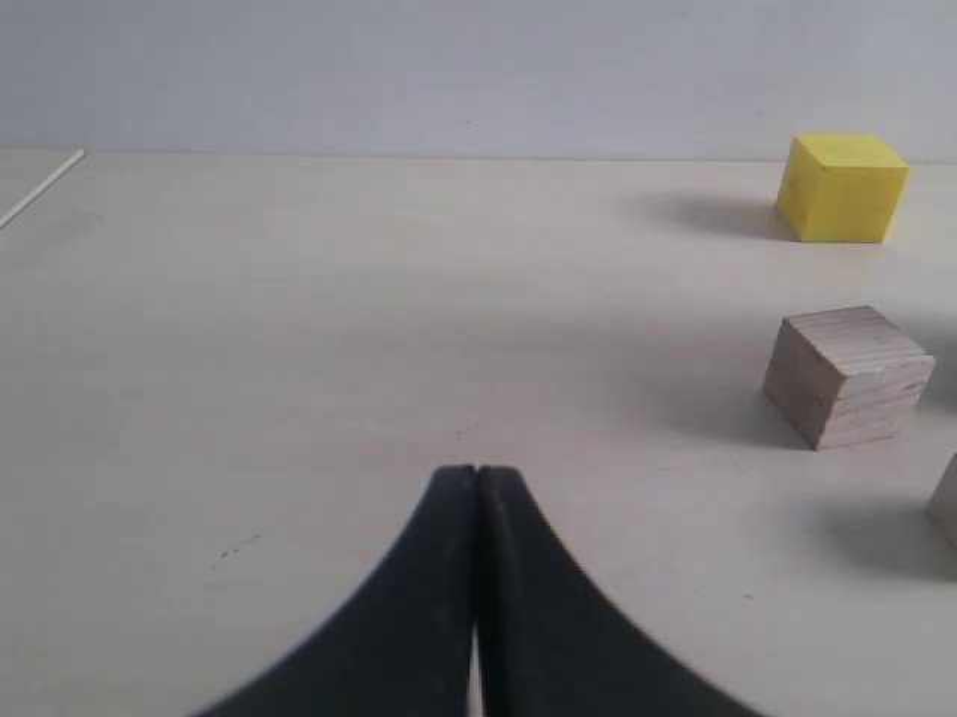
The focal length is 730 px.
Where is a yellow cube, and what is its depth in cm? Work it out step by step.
Position in the image: (842, 185)
Edge pixels: (841, 240), (843, 134)
Size in pixels = √((843 − 841)² + (240 − 134)²) = 106 px
Real size ≈ 7.8 cm
Distance = focal length × real size ÷ size in pixels = 730 × 7.8 ÷ 106 = 53.7 cm
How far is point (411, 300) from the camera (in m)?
0.478
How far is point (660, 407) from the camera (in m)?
0.396
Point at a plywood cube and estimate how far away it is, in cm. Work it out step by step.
Position in the image: (845, 377)
Edge pixels: (782, 324), (901, 426)
Size in pixels = √((901 − 782)² + (426 − 324)²) = 157 px
Real size ≈ 7.7 cm
Distance = focal length × real size ÷ size in pixels = 730 × 7.7 ÷ 157 = 35.8 cm
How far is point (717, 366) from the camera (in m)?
0.424
